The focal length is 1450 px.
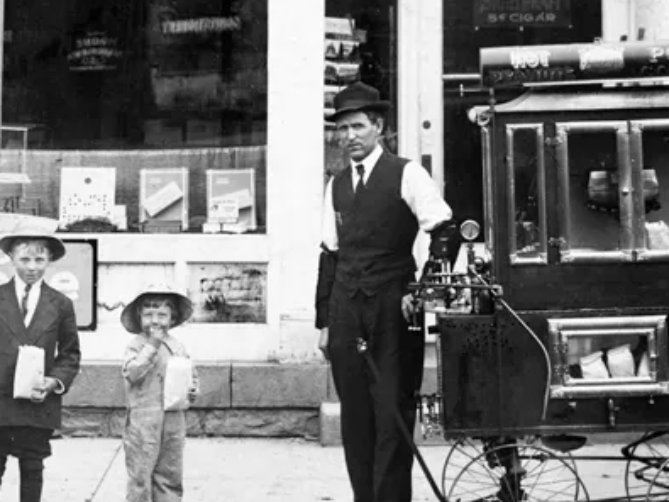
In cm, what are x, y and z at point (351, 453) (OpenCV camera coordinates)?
(8, 100, 711)

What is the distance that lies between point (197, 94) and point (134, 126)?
51 cm

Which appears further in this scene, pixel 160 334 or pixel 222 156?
pixel 222 156

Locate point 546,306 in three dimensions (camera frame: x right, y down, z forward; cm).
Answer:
(96, 25, 656)

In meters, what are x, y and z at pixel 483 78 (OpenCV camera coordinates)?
(0.67, -0.78, 6.56)

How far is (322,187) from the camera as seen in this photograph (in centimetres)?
1008

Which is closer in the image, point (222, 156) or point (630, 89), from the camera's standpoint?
point (630, 89)

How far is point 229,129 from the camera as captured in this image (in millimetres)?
10345

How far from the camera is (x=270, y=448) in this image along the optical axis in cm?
956

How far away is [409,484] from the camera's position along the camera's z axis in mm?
6926

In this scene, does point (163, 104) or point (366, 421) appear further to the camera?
point (163, 104)

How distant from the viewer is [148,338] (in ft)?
24.1

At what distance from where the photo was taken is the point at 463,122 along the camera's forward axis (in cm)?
1035

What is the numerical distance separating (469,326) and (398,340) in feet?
1.57

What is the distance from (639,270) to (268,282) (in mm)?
3988

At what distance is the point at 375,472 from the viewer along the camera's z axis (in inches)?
274

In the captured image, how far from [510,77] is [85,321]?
176 inches

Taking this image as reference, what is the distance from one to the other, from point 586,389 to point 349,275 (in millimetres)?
1298

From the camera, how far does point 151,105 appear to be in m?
10.4

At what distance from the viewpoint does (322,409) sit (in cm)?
966

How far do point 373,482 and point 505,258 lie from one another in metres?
1.31
